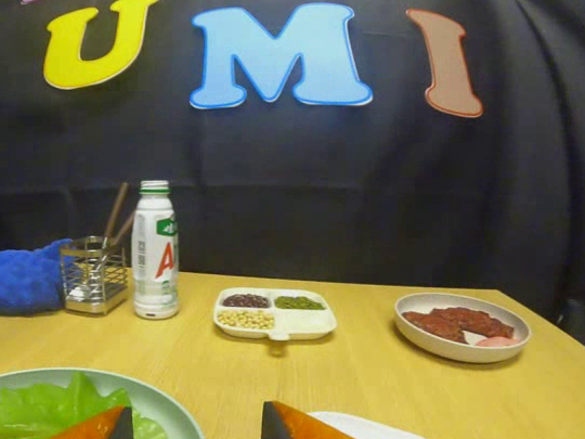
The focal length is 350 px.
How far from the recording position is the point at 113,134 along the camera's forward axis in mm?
654

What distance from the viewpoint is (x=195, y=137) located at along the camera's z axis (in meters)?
0.656

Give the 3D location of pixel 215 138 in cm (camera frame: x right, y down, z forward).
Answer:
(-14.0, -18.1, 65.6)

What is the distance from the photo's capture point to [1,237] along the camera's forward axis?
65.7 cm

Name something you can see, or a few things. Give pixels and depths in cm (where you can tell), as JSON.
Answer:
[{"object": "divided dish", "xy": [276, 312], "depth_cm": 45.6}, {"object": "bowl", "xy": [459, 326], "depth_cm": 44.2}, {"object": "wooden table", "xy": [527, 420]}, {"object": "bottle", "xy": [155, 249], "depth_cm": 42.0}, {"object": "blue cloth", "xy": [16, 280], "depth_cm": 37.1}, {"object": "leafy greens", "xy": [28, 412], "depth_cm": 14.6}]

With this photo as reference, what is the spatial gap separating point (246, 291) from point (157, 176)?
0.322 meters

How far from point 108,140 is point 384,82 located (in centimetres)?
57.0

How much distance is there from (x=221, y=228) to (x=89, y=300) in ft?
1.018

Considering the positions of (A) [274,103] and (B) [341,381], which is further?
(A) [274,103]

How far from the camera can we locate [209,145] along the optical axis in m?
0.657

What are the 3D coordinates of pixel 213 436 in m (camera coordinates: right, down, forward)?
(-0.048, 0.180, 0.208)

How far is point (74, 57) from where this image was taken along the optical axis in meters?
0.640

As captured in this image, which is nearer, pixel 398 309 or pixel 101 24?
pixel 398 309

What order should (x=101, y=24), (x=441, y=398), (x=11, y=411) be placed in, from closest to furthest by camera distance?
(x=11, y=411)
(x=441, y=398)
(x=101, y=24)

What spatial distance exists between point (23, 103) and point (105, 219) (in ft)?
1.388

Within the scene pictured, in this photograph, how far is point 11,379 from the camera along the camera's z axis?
0.192 metres

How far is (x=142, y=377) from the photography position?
0.281m

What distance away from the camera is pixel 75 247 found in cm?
42.6
